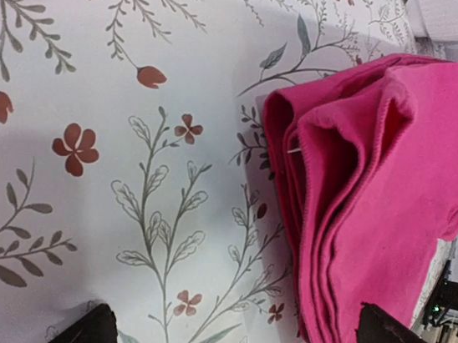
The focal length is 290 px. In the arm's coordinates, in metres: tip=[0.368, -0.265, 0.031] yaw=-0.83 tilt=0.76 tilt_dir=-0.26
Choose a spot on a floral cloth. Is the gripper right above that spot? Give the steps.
Floral cloth: pixel (122, 190)
Where the gripper would land: (192, 292)
Error right in the picture ≈ -0.027 m
Error up in the picture ≈ 0.048 m
Picture right, in the arm's axes = (cos(yaw), sin(yaw)) = (cos(-0.83), sin(-0.83)) = (0.675, -0.738)
Picture up, in the arm's axes = (-sin(yaw), cos(yaw)) = (0.738, 0.675)
Move = error right × picture right + error up × picture up = -0.027 × (0.675, -0.738) + 0.048 × (0.738, 0.675) = (0.017, 0.052) m
New position = tip + move = (0.368, -0.265) + (0.017, 0.052) = (0.385, -0.213) m
Length of the move = √(0.017² + 0.052²) = 0.055 m
Lined up (within 0.02 m)? 0.055 ≥ 0.02, so no
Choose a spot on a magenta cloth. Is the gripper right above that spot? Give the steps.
Magenta cloth: pixel (353, 195)
Where the gripper would land: (192, 292)
Error right in the picture ≈ 0.044 m
Error up in the picture ≈ 0.045 m
Picture right, in the arm's axes = (cos(yaw), sin(yaw)) = (cos(-0.83), sin(-0.83)) = (0.675, -0.738)
Picture up, in the arm's axes = (-sin(yaw), cos(yaw)) = (0.738, 0.675)
Move = error right × picture right + error up × picture up = 0.044 × (0.675, -0.738) + 0.045 × (0.738, 0.675) = (0.063, -0.002) m
New position = tip + move = (0.368, -0.265) + (0.063, -0.002) = (0.431, -0.267) m
Length of the move = √(0.063² + (-0.002)²) = 0.063 m
Lined up (within 0.02 m)? 0.063 ≥ 0.02, so no
